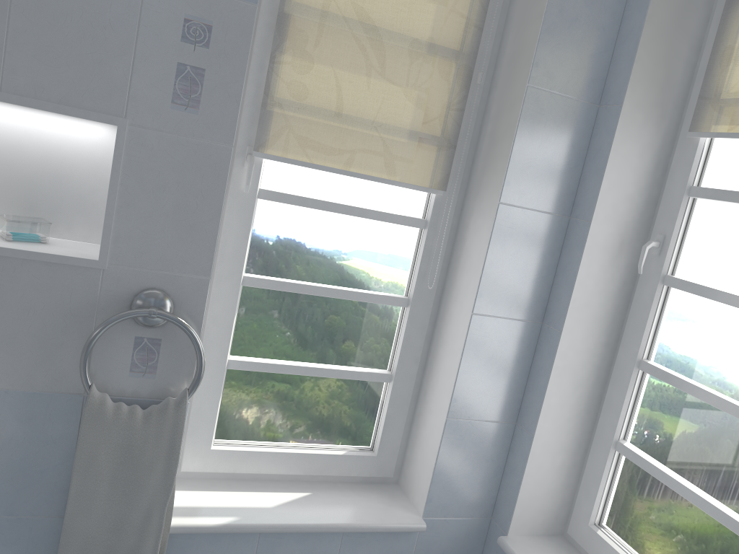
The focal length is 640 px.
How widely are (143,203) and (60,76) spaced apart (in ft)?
1.06

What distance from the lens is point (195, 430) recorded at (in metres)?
1.89

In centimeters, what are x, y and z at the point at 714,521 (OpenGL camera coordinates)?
(85, -60, -158)

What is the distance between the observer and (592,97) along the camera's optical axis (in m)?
1.86

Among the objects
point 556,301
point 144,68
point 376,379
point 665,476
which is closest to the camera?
point 144,68

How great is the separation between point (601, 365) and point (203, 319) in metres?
1.19

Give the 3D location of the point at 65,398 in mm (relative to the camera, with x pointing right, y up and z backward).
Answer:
(-743, -297, -1563)

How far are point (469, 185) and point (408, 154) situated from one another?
239 millimetres

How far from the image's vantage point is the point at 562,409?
76.8 inches

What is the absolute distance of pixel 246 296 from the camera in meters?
1.86

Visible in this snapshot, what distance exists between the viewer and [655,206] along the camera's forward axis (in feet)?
6.22

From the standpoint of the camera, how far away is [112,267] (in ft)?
5.02

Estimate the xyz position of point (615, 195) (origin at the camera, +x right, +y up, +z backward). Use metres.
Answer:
(0.71, 0.24, -1.84)

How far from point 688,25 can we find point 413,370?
129 centimetres

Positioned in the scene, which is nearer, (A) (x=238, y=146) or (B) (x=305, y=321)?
(A) (x=238, y=146)

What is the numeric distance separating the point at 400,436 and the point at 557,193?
0.93 meters

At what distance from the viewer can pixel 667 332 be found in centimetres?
179

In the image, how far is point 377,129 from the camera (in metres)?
1.85

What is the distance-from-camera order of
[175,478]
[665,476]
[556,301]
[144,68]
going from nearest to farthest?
1. [144,68]
2. [175,478]
3. [665,476]
4. [556,301]

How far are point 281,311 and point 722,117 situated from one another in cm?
132

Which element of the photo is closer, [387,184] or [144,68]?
[144,68]

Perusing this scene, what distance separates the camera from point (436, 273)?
1963mm

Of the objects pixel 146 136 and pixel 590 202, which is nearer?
pixel 146 136
